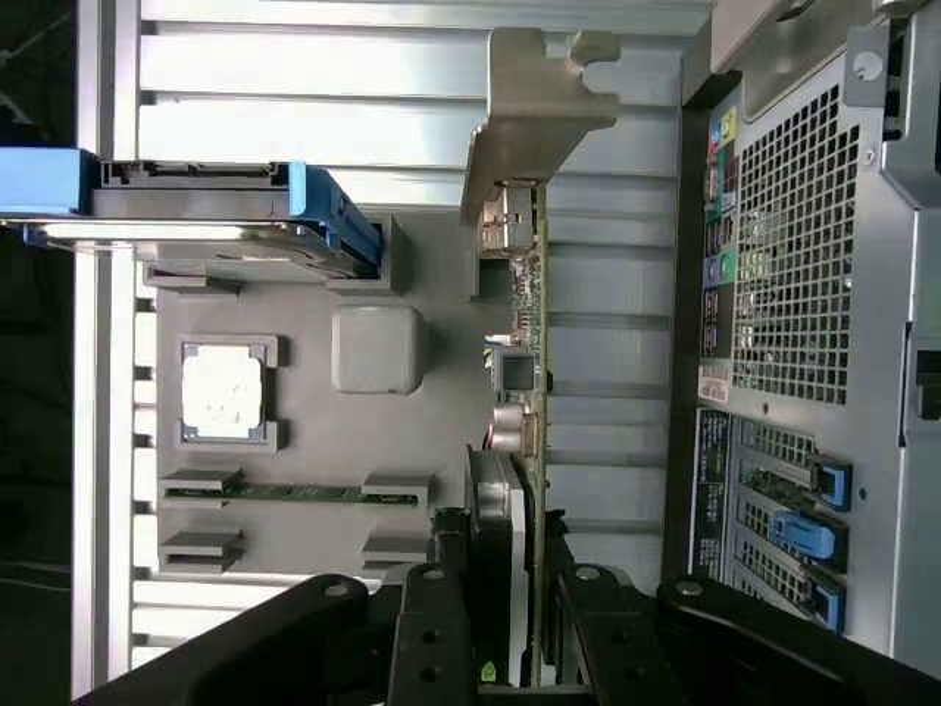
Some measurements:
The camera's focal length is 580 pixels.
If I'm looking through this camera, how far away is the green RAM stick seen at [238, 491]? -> 0.315 m.
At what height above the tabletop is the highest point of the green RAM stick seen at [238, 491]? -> 0.032 m.
